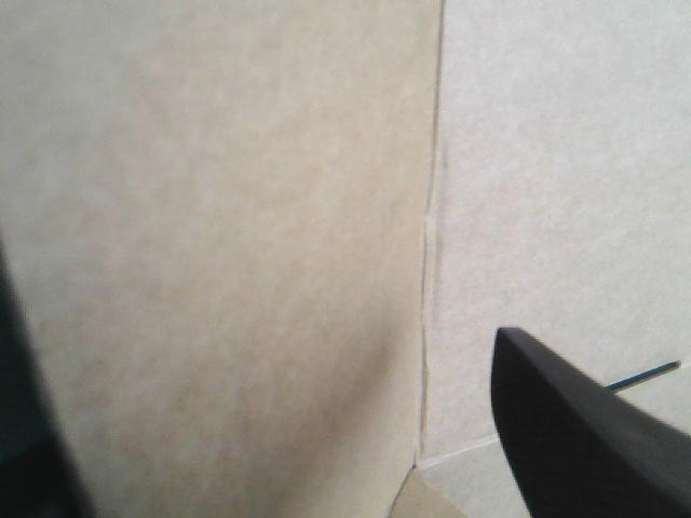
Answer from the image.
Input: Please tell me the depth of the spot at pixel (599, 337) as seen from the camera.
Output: ~199 millimeters.
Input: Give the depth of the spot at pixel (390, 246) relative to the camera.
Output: ~144 millimeters.
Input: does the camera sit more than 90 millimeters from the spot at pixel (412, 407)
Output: Yep.
